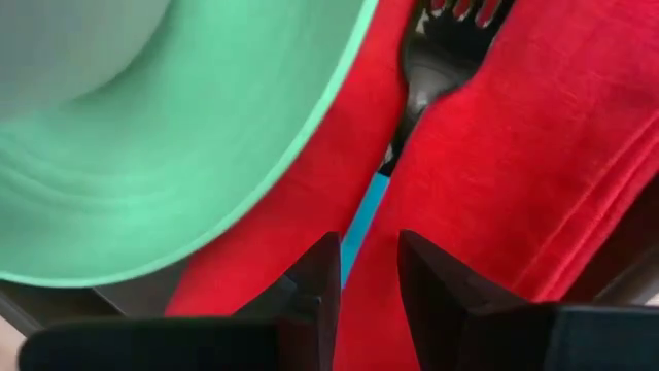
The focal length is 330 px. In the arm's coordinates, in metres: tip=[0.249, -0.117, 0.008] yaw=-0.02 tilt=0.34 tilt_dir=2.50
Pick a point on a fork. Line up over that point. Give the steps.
Fork: pixel (432, 62)
Going straight down, the gripper lands at: (370, 236)
Gap right in the image ~ 0.018 m
Gap up in the image ~ 0.057 m
Image right, in the arm's axes = (cos(yaw), sin(yaw)) = (cos(-0.02), sin(-0.02)) = (1.000, -0.020)
Image up, in the arm's axes = (-sin(yaw), cos(yaw)) = (0.020, 1.000)
Move = gap right * image right + gap up * image up = 0.018 * (1.000, -0.020) + 0.057 * (0.020, 1.000) = (0.019, 0.057) m
Target = tip + move = (0.249, -0.117) + (0.019, 0.057) = (0.268, -0.060) m
Length of the move = sqrt(0.019**2 + 0.057**2) = 0.060 m
Already lined up (within 0.02 m)? 0.060 >= 0.02, so no
